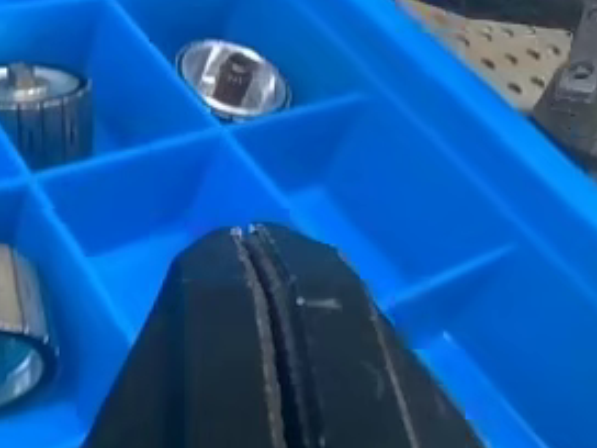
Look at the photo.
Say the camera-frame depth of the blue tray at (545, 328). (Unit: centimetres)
21.1 centimetres
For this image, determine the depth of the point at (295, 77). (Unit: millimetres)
247 millimetres
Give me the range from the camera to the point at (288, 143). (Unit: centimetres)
22.4 centimetres
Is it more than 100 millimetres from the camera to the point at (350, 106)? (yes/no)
yes
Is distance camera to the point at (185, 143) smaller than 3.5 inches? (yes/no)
no
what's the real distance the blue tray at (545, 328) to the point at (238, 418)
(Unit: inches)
6.2 inches
